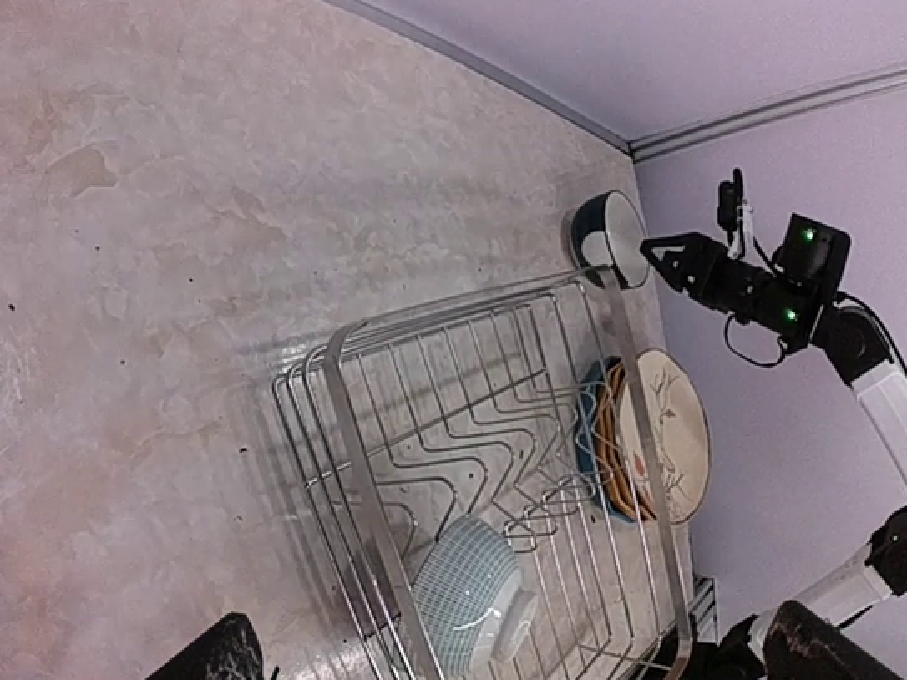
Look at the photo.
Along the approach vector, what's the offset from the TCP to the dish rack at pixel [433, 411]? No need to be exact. 33 centimetres.
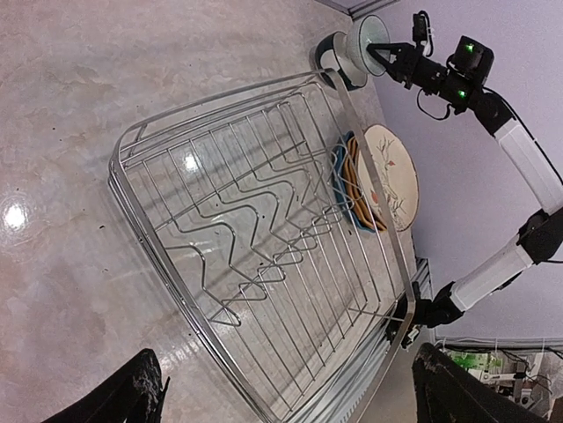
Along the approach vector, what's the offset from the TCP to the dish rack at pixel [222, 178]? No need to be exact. 28 centimetres.
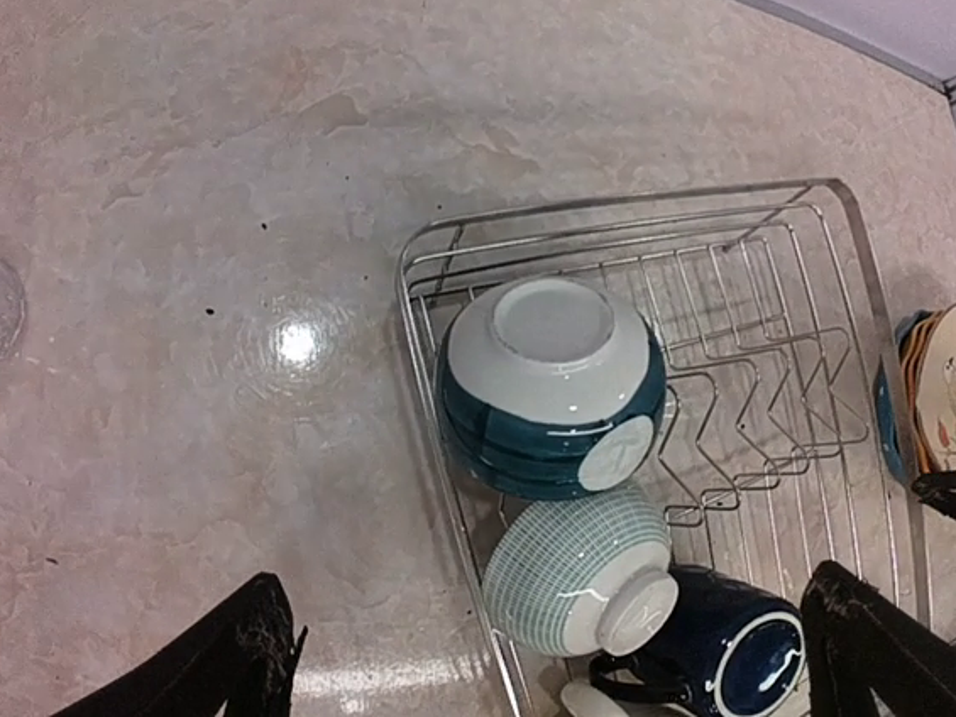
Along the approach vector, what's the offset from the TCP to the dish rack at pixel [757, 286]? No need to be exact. 36 centimetres.
